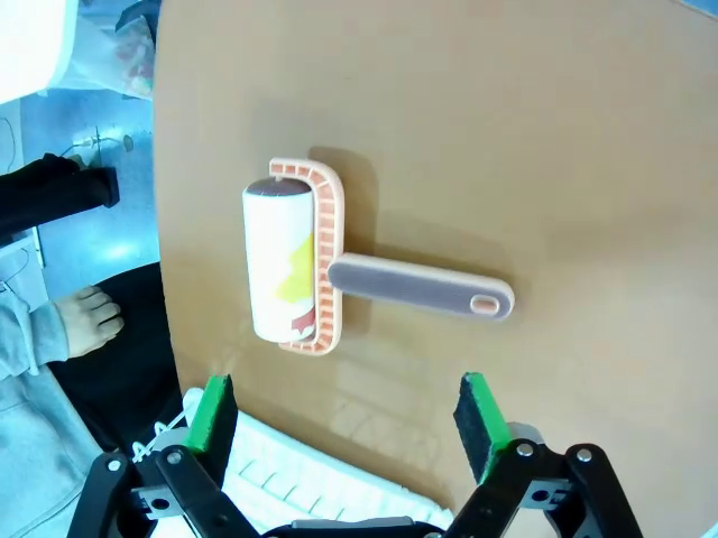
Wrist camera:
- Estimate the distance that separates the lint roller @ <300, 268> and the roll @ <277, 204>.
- 0.046 m.
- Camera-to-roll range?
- 0.240 m.
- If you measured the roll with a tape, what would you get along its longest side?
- 0.113 m.
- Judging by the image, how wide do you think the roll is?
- 0.045 m.
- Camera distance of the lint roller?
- 0.263 m.
